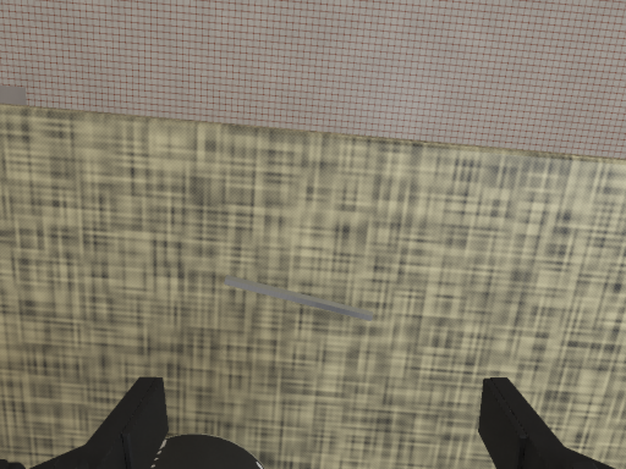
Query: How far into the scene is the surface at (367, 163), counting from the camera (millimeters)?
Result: ~211mm.
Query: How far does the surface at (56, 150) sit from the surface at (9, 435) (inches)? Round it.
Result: ~7in.
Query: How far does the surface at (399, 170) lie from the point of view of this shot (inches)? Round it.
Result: ~8in.
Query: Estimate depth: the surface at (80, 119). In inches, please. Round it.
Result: ~8in.
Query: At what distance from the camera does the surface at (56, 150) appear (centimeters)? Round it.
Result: ~21cm.
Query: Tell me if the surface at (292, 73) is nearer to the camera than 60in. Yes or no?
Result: Yes.
